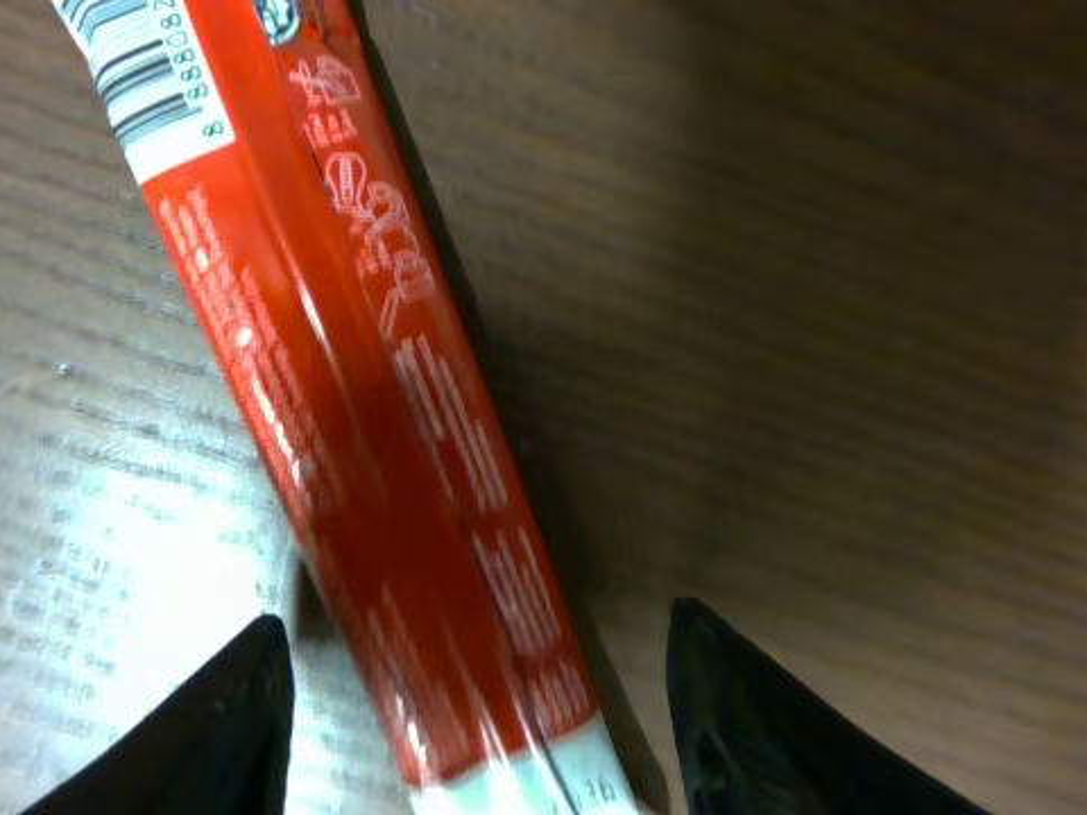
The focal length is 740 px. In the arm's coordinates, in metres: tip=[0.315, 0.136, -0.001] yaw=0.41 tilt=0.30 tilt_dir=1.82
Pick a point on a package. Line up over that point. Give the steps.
Package: at (234, 87)
Going straight down, the gripper lands at: (460, 673)
Offset right in the image ≈ -0.025 m
Offset up in the image ≈ 0.070 m
Image right, in the arm's axes = (cos(yaw), sin(yaw)) = (cos(0.41), sin(0.41)) = (0.917, 0.399)
Image up, in the arm's axes = (-sin(yaw), cos(yaw)) = (-0.399, 0.917)
Move = offset right × image right + offset up × image up = -0.025 × (0.917, 0.399) + 0.070 × (-0.399, 0.917) = (-0.051, 0.054) m
Target = tip + move = (0.315, 0.136) + (-0.051, 0.054) = (0.264, 0.190) m
Distance to move = √((-0.051)² + 0.054²) = 0.074 m
Lined up to begin with (within 0.02 m)? 0.074 ≥ 0.02, so no
